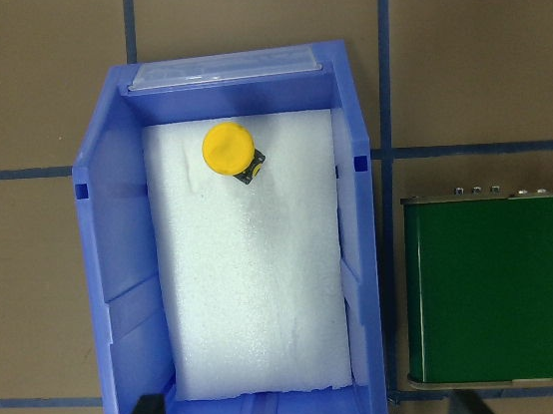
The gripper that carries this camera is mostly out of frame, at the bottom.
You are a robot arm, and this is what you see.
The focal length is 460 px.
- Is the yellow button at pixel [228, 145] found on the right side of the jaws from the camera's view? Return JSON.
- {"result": false}
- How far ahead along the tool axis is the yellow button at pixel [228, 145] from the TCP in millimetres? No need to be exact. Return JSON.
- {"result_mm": 187}
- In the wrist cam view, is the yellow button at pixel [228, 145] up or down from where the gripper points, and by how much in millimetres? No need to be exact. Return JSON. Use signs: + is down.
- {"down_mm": -104}
